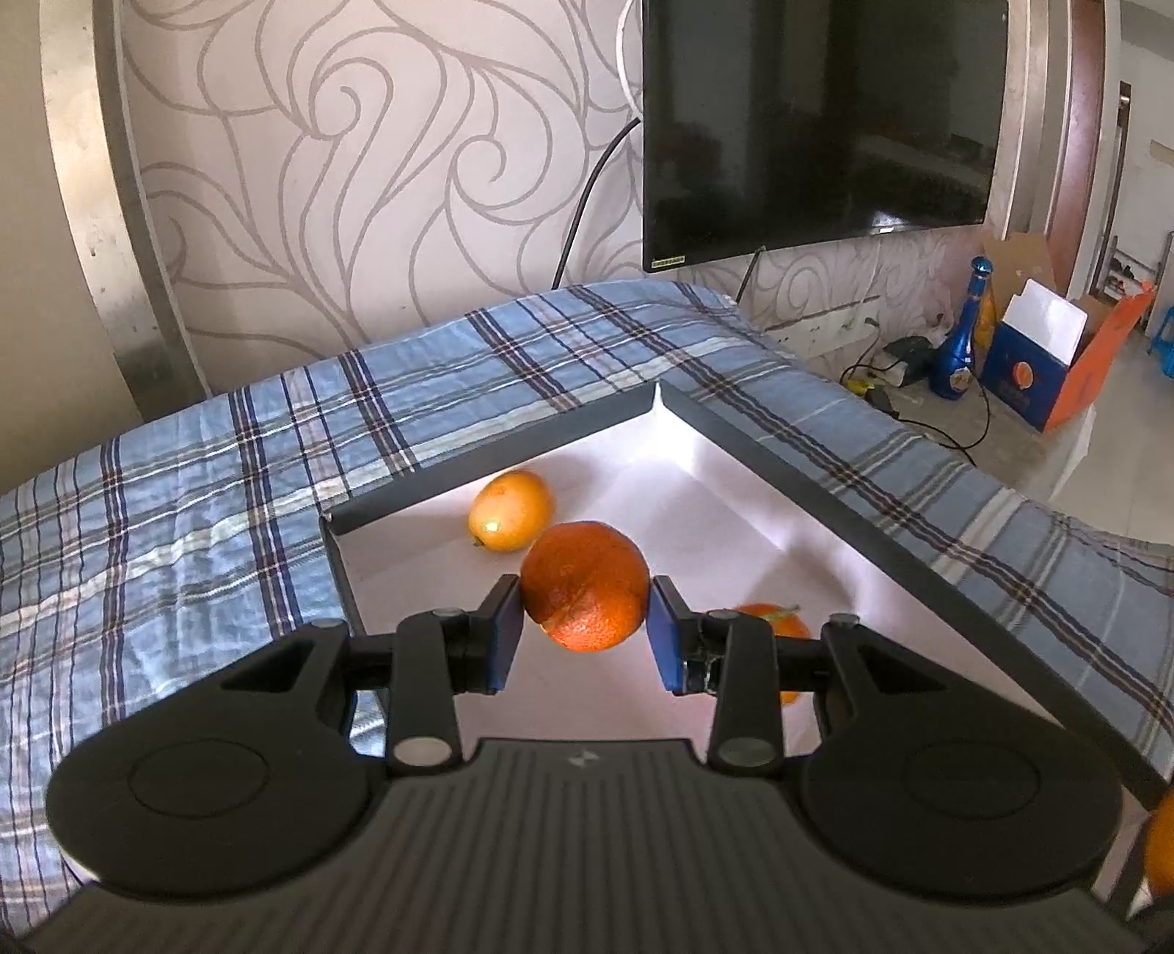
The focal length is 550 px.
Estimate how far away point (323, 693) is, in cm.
7.1
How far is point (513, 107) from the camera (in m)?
0.44
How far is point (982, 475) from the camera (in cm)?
26.5
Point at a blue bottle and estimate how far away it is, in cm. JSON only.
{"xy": [958, 344], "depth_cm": 91.5}
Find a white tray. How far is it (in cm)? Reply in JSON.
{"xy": [704, 500], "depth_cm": 24.9}
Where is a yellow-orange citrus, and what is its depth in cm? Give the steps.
Location: (509, 511)
Opposite edges: (479, 544), (542, 480)
Apparent span = sqrt((542 - 479)^2 + (544 - 480)^2) = 90 px
Real span ≈ 3.7 cm
Depth = focal length * real span / apparent span = 550 * 3.7 / 90 = 22.6 cm
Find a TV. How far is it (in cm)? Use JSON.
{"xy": [815, 124], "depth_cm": 52.3}
